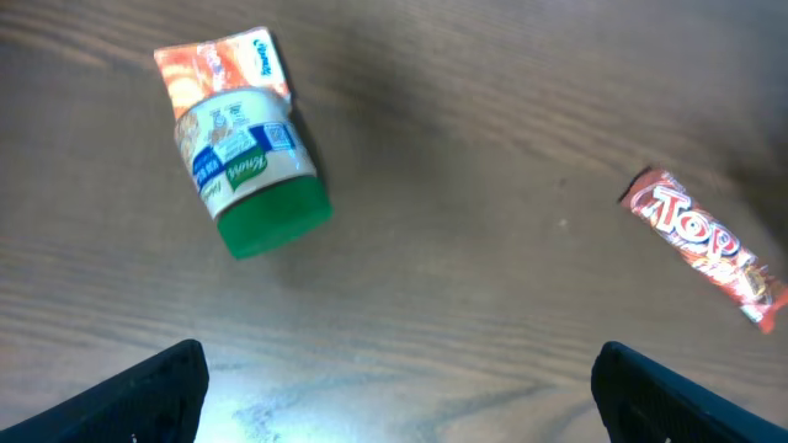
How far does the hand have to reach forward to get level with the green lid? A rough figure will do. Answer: roughly 13 cm
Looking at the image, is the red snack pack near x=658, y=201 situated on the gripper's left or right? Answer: right
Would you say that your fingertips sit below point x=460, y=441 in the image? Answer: no
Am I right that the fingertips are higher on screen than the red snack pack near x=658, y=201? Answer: no
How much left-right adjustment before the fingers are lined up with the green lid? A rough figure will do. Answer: left: 7 cm
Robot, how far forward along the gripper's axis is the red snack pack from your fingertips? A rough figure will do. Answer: roughly 24 cm
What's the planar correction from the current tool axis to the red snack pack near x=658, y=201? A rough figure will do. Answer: right: 22 cm, down: 6 cm
